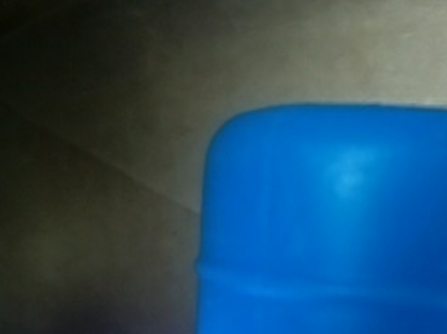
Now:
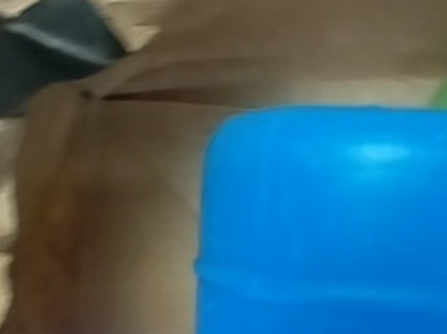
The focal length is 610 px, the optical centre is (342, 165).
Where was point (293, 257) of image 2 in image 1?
moved
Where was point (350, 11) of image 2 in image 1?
out of view
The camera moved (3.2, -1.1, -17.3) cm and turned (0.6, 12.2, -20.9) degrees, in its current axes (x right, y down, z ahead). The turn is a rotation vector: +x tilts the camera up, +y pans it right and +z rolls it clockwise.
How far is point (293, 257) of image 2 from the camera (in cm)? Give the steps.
Match in image 1: it moved, so can't triangulate
Depth ≈ 6.2 cm
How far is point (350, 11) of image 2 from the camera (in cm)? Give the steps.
Match in image 1: out of view, so can't triangulate
Depth ≈ 22.9 cm
